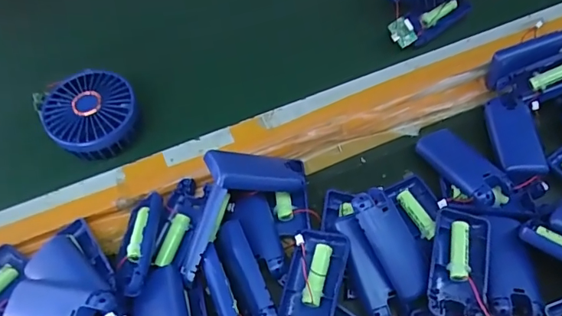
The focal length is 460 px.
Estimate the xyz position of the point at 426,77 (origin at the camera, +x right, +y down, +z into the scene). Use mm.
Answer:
(154, -86, 488)

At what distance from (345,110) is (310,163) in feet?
0.22

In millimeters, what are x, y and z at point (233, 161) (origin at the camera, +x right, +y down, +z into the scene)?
(-41, 3, 396)

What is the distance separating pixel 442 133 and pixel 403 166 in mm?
52

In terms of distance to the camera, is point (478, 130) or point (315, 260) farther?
point (478, 130)

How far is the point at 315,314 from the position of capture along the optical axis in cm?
36.7

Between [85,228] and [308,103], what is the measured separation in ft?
0.79

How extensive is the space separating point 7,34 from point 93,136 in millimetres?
595

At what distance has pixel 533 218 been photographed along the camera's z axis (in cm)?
40.1

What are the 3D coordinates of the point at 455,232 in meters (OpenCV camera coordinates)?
(0.149, 0.064, 0.393)

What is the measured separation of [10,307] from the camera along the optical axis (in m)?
0.35

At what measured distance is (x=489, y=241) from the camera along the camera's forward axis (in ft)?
1.27

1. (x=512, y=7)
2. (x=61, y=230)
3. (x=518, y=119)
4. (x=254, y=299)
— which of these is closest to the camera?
(x=254, y=299)

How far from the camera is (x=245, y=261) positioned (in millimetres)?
371

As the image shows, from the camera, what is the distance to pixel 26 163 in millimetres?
926

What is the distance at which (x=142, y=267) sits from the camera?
361 millimetres

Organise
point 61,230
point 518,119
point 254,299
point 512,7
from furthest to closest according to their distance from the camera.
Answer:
point 512,7 → point 518,119 → point 61,230 → point 254,299

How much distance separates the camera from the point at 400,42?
504 millimetres

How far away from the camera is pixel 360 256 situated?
1.263 feet

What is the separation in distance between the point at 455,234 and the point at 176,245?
242mm

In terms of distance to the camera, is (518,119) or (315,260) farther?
(518,119)

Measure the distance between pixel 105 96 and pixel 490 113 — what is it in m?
0.39

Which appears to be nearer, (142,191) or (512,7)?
(142,191)
